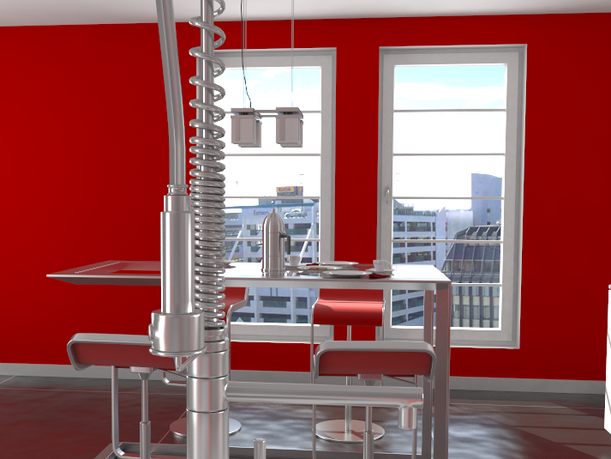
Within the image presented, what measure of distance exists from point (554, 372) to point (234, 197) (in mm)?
2586

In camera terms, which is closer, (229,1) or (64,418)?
(64,418)

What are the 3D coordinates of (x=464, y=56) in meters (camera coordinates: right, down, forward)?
(1.11, -1.22, 5.44)

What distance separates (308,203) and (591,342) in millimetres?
2198

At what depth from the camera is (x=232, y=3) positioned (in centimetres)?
495

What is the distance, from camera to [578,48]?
528 centimetres

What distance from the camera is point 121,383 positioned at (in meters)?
5.44

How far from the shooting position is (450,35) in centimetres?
533

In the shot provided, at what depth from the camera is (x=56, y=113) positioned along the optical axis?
555cm

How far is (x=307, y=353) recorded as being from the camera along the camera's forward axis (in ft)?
18.0

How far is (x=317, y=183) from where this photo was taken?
18.2ft

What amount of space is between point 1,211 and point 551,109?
159 inches

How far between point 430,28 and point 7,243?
136 inches

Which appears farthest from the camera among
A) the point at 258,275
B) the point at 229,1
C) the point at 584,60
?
the point at 584,60

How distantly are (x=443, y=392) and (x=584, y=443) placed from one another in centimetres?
153

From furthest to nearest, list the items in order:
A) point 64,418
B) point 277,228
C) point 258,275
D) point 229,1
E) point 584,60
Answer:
point 584,60 → point 229,1 → point 64,418 → point 277,228 → point 258,275

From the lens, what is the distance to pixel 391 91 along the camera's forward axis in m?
5.48

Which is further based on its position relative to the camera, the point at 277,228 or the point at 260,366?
the point at 260,366

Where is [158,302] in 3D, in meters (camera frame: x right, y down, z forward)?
(-1.09, 0.54, 5.55)

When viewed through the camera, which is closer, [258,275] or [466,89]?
[258,275]

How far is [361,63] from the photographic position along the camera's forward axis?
17.7ft

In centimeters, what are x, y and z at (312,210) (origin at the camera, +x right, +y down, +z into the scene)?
(5, -14, 557)

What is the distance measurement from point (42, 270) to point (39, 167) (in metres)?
0.77
